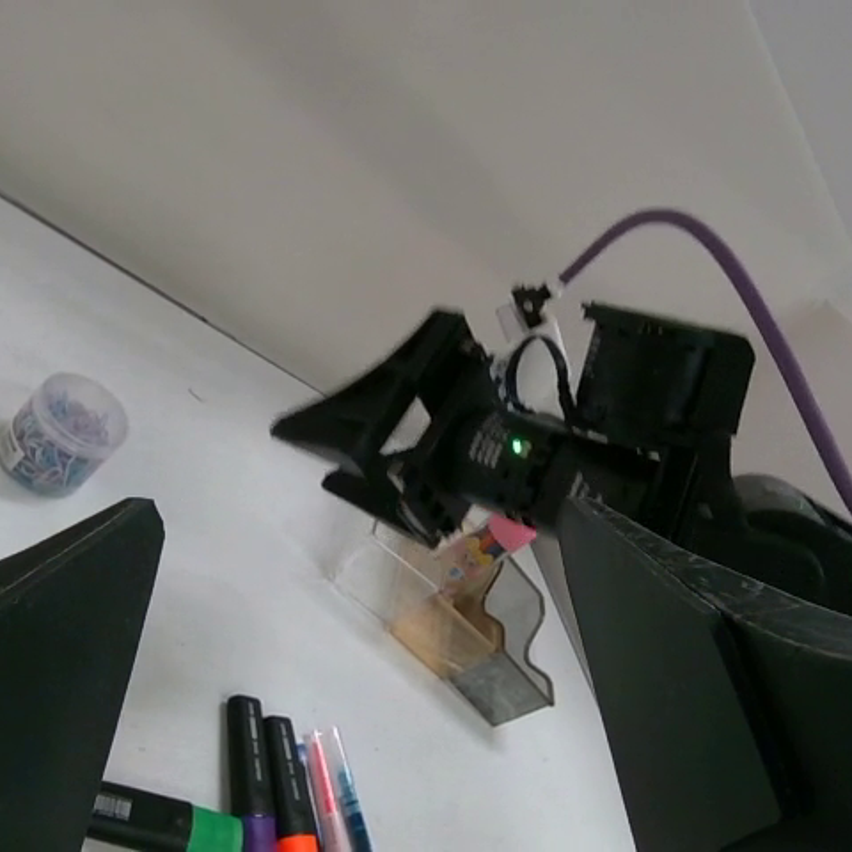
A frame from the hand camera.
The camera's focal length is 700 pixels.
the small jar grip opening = 5.5 centimeters
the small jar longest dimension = 7.7 centimeters
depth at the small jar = 42.0 centimeters
